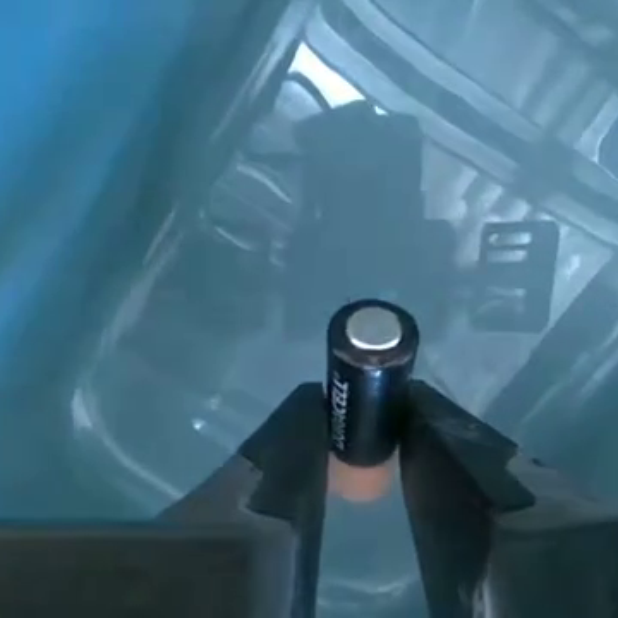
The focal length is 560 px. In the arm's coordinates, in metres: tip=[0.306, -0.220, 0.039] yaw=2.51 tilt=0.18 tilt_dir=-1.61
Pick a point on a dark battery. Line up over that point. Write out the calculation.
Dark battery: at (368, 387)
Going straight down, the gripper lands at: (356, 409)
Gap right in the image ≈ 0.002 m
Gap up in the image ≈ 0.013 m
Image right, in the arm's axes = (cos(yaw), sin(yaw)) = (cos(2.51), sin(2.51)) = (-0.807, 0.590)
Image up, in the arm's axes = (-sin(yaw), cos(yaw)) = (-0.590, -0.807)
Move = gap right × image right + gap up × image up = 0.002 × (-0.807, 0.590) + 0.013 × (-0.590, -0.807) = (-0.009, -0.009) m
New position = tip + move = (0.306, -0.220) + (-0.009, -0.009) = (0.297, -0.229) m
Length of the move = √((-0.009)² + (-0.009)²) = 0.013 m
Already lined up (within 0.02 m)? 0.013 < 0.02, so yes
